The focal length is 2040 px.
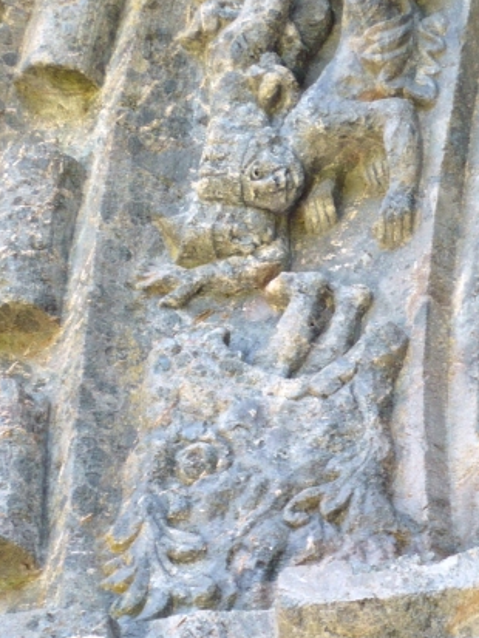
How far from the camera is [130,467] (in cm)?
414

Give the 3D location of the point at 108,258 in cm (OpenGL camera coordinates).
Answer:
(-29, 13, -449)

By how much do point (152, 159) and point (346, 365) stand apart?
862 millimetres

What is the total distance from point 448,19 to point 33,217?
1038mm

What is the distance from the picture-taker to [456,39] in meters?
4.55

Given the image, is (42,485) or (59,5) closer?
(42,485)

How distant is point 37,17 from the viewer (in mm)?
4994

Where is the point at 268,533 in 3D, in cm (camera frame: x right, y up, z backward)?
(5, -41, -385)

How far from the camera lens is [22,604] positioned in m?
4.03

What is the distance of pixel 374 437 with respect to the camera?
155 inches

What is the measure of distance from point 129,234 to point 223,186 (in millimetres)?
235

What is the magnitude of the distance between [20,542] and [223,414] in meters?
0.48

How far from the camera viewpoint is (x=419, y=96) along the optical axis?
4504 millimetres

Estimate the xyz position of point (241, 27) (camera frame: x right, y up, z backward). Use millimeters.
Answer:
(6, 684, -4806)

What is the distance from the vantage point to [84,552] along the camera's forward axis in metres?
3.99

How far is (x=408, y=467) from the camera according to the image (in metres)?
3.89

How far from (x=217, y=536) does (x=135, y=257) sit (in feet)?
2.78

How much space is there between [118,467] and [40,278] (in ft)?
1.80

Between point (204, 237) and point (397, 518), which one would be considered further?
point (204, 237)

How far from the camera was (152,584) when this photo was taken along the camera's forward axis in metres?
3.84

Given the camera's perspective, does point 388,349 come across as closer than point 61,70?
Yes
